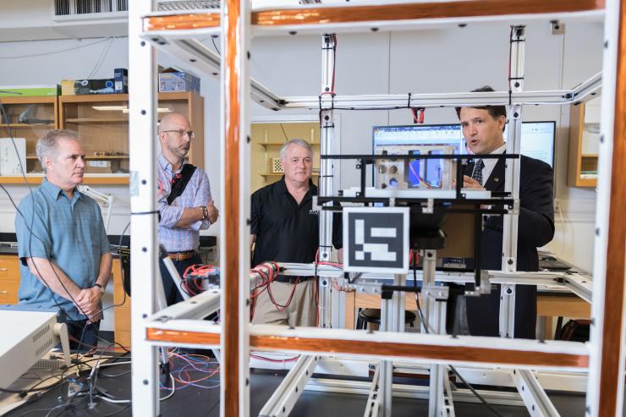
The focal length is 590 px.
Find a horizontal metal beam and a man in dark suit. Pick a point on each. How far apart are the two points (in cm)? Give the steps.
Horizontal metal beam: at (383, 343), depth: about 165.9 cm
Man in dark suit: at (528, 225), depth: about 247.4 cm
Offset in the image plane: about 76.5 cm
Depth offset = 247.4 - 165.9 = 81.5 cm
Distance = sqrt(offset in the image plane^2 + depth offset^2) = sqrt(76.5^2 + 81.5^2) = 111.8 cm
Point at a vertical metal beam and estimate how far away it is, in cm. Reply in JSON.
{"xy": [513, 183], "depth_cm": 243.8}
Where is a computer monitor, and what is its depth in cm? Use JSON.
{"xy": [455, 141], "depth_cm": 460.7}
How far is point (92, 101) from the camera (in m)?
5.14
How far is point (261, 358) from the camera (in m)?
2.29
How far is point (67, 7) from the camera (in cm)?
478.3
